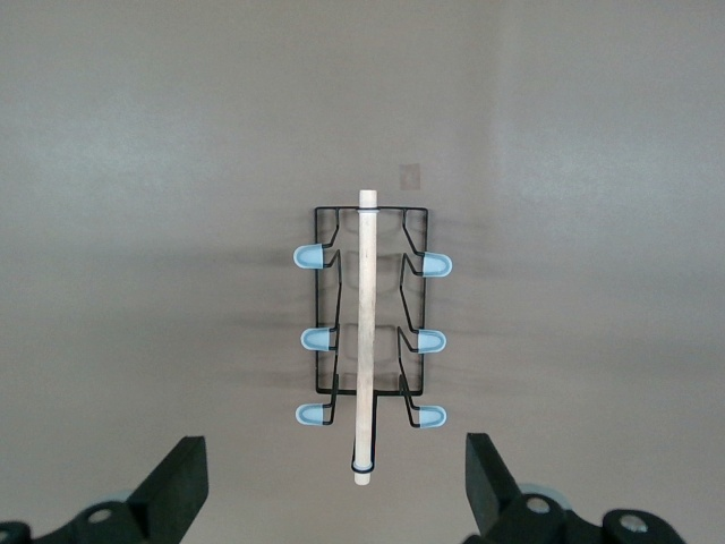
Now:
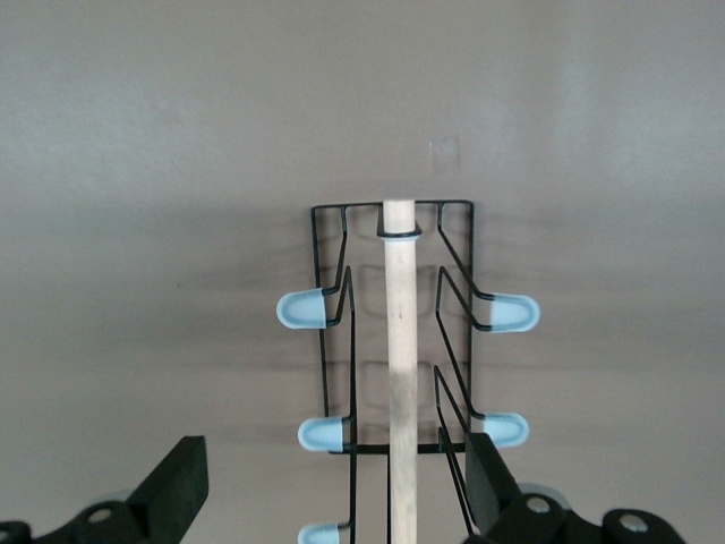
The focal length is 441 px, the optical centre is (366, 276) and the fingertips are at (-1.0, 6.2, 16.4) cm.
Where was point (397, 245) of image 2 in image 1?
[365, 216]
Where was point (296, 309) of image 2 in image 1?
[305, 256]
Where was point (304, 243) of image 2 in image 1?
[308, 233]
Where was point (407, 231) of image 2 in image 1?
[372, 207]
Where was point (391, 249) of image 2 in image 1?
[362, 216]
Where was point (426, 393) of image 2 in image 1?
[391, 350]
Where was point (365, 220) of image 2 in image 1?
[352, 219]
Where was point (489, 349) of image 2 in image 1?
[438, 318]
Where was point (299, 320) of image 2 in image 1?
[306, 262]
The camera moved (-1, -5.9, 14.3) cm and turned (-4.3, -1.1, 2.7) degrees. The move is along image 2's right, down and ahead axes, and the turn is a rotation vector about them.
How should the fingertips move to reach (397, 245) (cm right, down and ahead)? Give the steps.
Same point in image 1: (365, 216)
Lens distortion: small
Without the rotation = (365, 216) rotated by (4.3, 1.1, -2.7) degrees = (370, 182)
Shift in y = 182 − 245 = -63 px
Pixels from centre = 182 − 276 = -94 px
Depth = (focal length × move down − pixels from centre × move ahead) ÷ shift = (441 × (-5.9) − (-94) × 14.3) ÷ (-63) = (-2601.9 − (-1344.2)) ÷ (-63) = -1257.7 ÷ (-63) = 20.0 cm
Right of the camera = (x − centre x) × depth ÷ focal length = (397 − 366) × 20.0 ÷ 441 = 1.4 cm
Down from the camera = (y − centre y) × depth ÷ focal length = (245 − 276) × 20.0 ÷ 441 = -1.4 cm
From the fingertips = (right, down, depth) − fingertips = (1.4, -1.4, 20.0) − (-1.0, 6.2, 16.4) = (2.4, -7.6, 3.6) cm
Between the fingers? no
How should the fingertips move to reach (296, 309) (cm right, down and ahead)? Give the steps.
Same point in image 1: (305, 256)
Lens distortion: small
Without the rotation = (305, 256) rotated by (4.3, 1.1, -2.7) degrees = (312, 225)
Shift in y = 225 − 309 = -84 px
Pixels from centre = 225 − 276 = -51 px
Depth = (focal length × move down − pixels from centre × move ahead) ÷ shift = (441 × (-5.9) − (-51) × 14.3) ÷ (-84) = (-2601.9 − (-729.3)) ÷ (-84) = -1872.6 ÷ (-84) = 22.3 cm
Right of the camera = (x − centre x) × depth ÷ focal length = (296 − 366) × 22.3 ÷ 441 = -3.5 cm
Down from the camera = (y − centre y) × depth ÷ focal length = (309 − 276) × 22.3 ÷ 441 = 1.7 cm
From the fingertips = (right, down, depth) − fingertips = (-3.5, 1.7, 22.3) − (-1.0, 6.2, 16.4) = (-2.5, -4.5, 5.9) cm
Between the fingers? no
